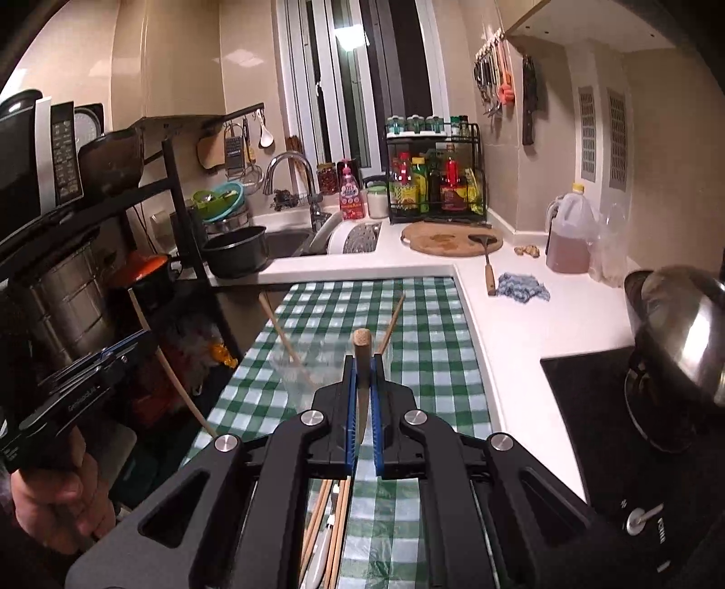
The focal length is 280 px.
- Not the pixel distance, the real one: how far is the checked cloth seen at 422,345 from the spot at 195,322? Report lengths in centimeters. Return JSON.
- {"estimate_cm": 87}
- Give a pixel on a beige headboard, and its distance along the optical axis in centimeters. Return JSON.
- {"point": null, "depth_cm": null}
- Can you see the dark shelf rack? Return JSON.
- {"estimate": true}
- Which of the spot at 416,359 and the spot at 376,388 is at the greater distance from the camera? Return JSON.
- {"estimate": "spot at 416,359"}
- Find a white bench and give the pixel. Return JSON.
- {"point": [512, 307]}
